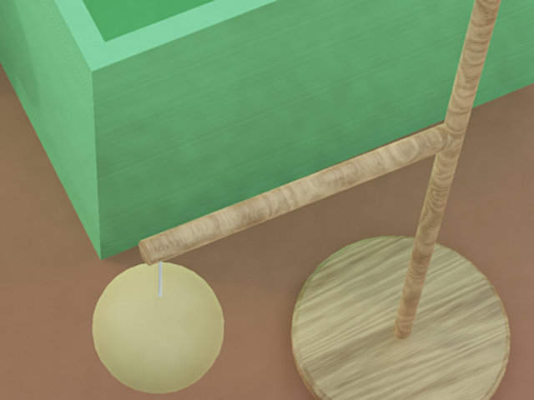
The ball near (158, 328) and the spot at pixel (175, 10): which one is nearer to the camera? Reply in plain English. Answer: That's the ball near (158, 328).
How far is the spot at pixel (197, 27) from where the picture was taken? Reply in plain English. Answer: It's roughly 3.5 feet from the lens.
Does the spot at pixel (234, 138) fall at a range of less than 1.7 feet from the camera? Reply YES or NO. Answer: NO
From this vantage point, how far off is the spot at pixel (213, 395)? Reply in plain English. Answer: About 4.0 feet.
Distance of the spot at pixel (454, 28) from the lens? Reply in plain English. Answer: About 4.0 feet from the camera.
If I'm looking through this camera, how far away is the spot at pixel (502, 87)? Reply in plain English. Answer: Somewhere near 4.3 feet.
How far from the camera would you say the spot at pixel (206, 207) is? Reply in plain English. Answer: 4.1 feet.
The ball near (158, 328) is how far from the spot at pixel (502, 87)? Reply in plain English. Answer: About 1.3 feet apart.
